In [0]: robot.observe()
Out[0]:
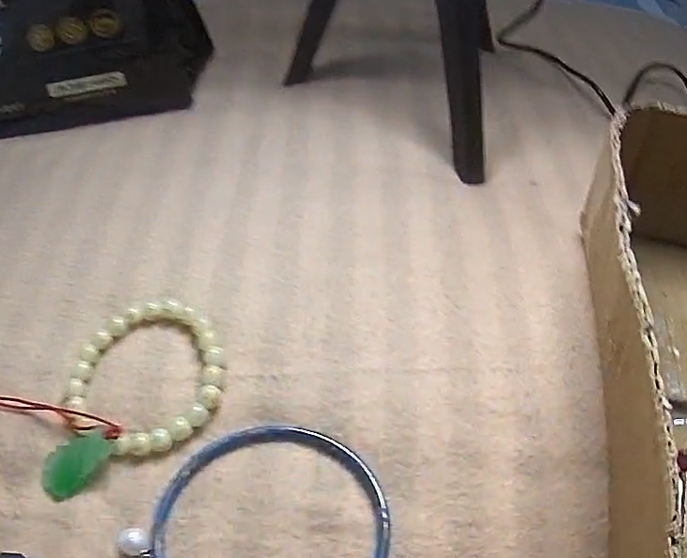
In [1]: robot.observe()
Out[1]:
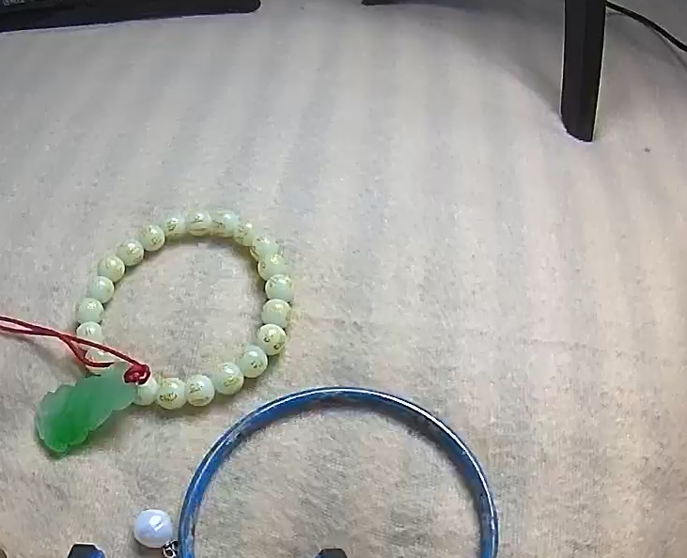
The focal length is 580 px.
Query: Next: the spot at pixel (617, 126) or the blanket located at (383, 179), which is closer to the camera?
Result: the blanket located at (383, 179)
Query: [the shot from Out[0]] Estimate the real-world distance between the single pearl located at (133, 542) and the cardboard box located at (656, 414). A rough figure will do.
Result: about 150mm
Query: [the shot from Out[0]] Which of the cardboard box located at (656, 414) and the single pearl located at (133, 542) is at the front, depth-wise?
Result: the cardboard box
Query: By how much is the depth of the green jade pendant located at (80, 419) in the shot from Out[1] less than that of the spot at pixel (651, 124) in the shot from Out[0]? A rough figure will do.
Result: 66mm
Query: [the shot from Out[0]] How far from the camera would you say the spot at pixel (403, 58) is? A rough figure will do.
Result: about 335mm
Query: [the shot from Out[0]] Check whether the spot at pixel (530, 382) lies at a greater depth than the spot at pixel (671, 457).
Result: yes
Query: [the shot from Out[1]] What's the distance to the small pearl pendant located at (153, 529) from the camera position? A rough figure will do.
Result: about 113mm
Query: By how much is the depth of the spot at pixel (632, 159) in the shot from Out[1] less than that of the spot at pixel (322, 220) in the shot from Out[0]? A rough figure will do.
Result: 35mm
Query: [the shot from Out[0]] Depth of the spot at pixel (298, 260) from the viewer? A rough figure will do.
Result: about 228mm
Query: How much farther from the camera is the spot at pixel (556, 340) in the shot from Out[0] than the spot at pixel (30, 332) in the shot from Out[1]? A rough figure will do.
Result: 60mm
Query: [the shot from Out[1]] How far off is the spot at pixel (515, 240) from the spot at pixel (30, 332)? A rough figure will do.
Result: about 145mm
